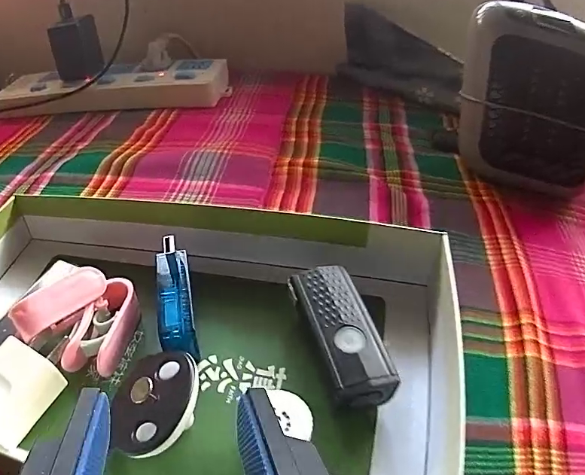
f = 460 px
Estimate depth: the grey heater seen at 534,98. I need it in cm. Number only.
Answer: 27.9
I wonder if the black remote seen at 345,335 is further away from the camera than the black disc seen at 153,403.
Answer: yes
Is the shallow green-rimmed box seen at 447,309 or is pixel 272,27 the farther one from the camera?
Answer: pixel 272,27
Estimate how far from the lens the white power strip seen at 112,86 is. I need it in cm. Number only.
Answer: 40.8
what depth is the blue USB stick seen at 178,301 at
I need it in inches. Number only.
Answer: 7.5
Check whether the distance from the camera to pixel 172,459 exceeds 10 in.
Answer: no
